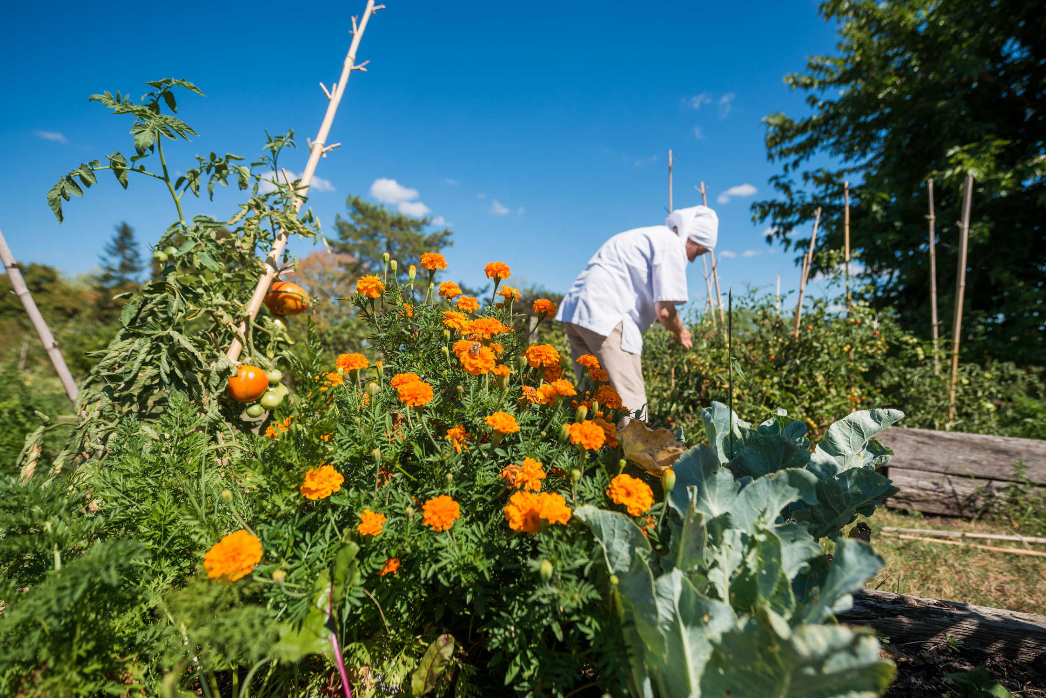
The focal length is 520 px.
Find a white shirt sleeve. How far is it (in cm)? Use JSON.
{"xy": [669, 274], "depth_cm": 237.1}
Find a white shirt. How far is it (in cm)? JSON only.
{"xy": [627, 284], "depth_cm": 244.8}
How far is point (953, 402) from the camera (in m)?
3.671
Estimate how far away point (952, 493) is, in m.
2.757
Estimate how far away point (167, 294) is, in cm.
157.8
